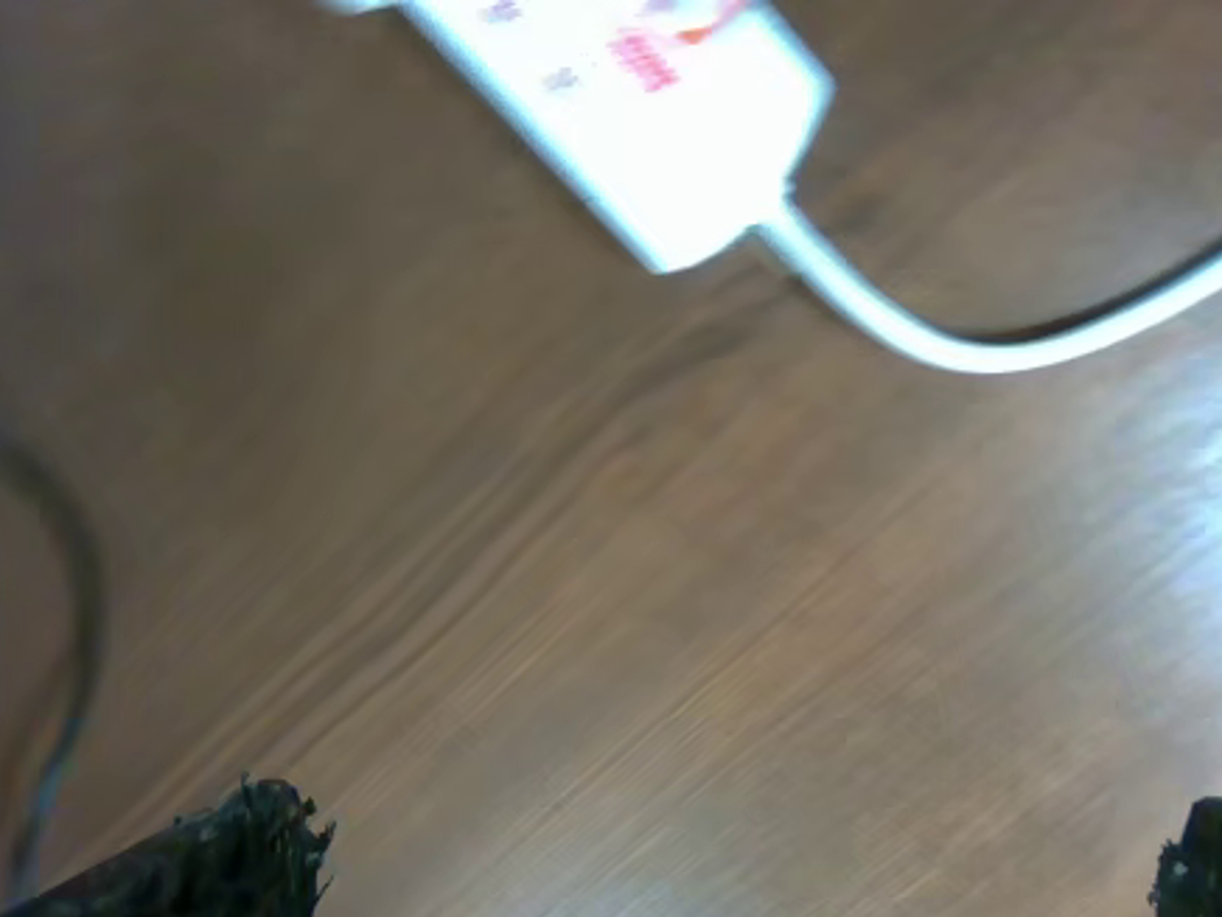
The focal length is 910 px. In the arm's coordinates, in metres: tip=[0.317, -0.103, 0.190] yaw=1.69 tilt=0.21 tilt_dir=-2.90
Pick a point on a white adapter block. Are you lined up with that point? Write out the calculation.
White adapter block: pixel (665, 93)
Spot straight below the gripper: (769, 475)
Gap right in the image ≈ -0.027 m
Gap up in the image ≈ 0.108 m
Image right, in the arm's axes = (cos(yaw), sin(yaw)) = (cos(1.69), sin(1.69)) = (-0.119, 0.993)
Image up, in the arm's axes = (-sin(yaw), cos(yaw)) = (-0.993, -0.119)
Move = gap right · image right + gap up · image up = -0.027 · (-0.119, 0.993) + 0.108 · (-0.993, -0.119) = (-0.104, -0.040) m
Target = tip + move = (0.317, -0.103) + (-0.104, -0.040) = (0.213, -0.143) m
Distance to move = √((-0.104)² + (-0.040)²) = 0.111 m
Lined up (within 0.02 m)? 0.111 ≥ 0.02, so no
